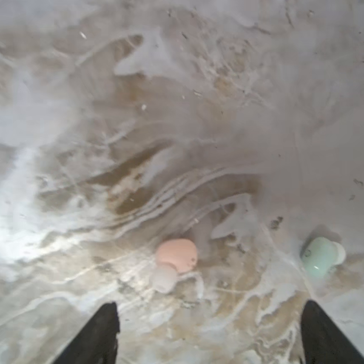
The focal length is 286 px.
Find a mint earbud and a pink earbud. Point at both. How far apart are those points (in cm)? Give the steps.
Mint earbud: pixel (321, 255), depth ≈ 16.2 cm
Pink earbud: pixel (175, 253), depth ≈ 15.3 cm
Gap in the image plane ≈ 8.2 cm
Depth gap = 16.2 - 15.3 = 0.9 cm
Straight-line distance = √(gap in the image plane² + depth gap²) = √(8.2² + 0.9²) = 8.2 cm
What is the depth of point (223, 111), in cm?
15.2
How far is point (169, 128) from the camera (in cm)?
14.6
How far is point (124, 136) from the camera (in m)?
0.141
